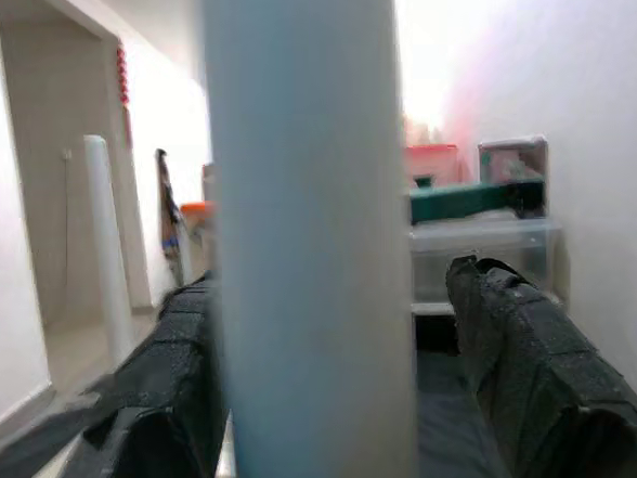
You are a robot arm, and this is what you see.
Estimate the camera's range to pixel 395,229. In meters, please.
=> 0.069 meters
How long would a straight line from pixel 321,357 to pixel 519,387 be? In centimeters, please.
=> 3.2 centimeters
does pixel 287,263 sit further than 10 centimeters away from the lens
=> no
